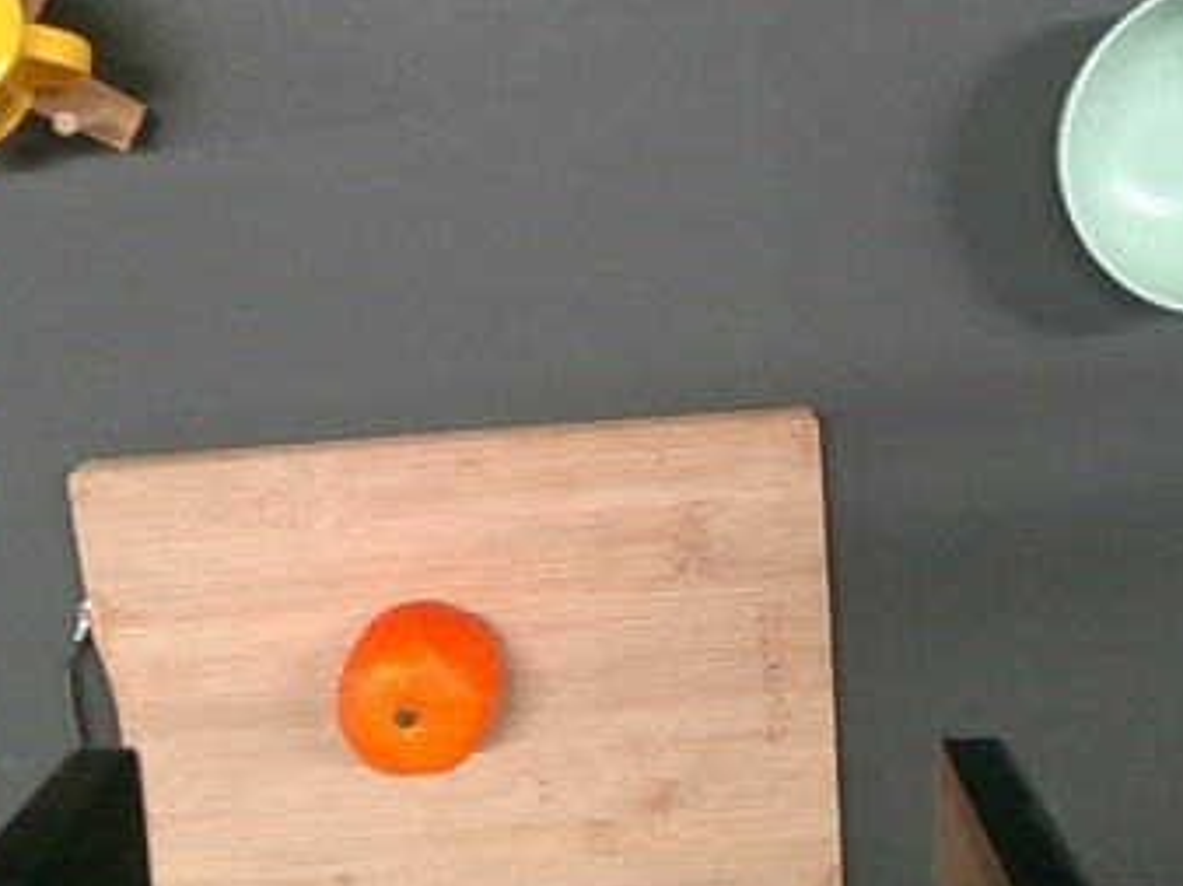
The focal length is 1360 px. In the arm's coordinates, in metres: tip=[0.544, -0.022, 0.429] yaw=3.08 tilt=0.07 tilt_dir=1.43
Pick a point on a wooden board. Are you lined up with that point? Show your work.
Wooden board: at (642, 558)
Spot straight below the gripper: (616, 302)
Error right in the image ~ 0.009 m
Error up in the image ~ -0.114 m
Image right, in the arm's axes = (cos(yaw), sin(yaw)) = (cos(3.08), sin(3.08)) = (-0.998, 0.062)
Image up, in the arm's axes = (-sin(yaw), cos(yaw)) = (-0.062, -0.998)
Move = error right * image right + error up * image up = 0.009 * (-0.998, 0.062) + (-0.114) * (-0.062, -0.998) = (-0.002, 0.114) m
Target = tip + move = (0.544, -0.022) + (-0.002, 0.114) = (0.542, 0.092) m
Distance to move = sqrt((-0.002)**2 + 0.114**2) = 0.114 m
Lined up (within 0.02 m)? 0.114 >= 0.02, so no
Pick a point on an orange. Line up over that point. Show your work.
Orange: at (425, 674)
Spot straight below the gripper: (616, 302)
Error right in the image ~ -0.081 m
Error up in the image ~ -0.144 m
Image right, in the arm's axes = (cos(yaw), sin(yaw)) = (cos(3.08), sin(3.08)) = (-0.998, 0.062)
Image up, in the arm's axes = (-sin(yaw), cos(yaw)) = (-0.062, -0.998)
Move = error right * image right + error up * image up = -0.081 * (-0.998, 0.062) + (-0.144) * (-0.062, -0.998) = (0.090, 0.139) m
Target = tip + move = (0.544, -0.022) + (0.090, 0.139) = (0.634, 0.117) m
Distance to move = sqrt(0.090**2 + 0.139**2) = 0.166 m
Lined up already (within 0.02 m)? 0.166 >= 0.02, so no
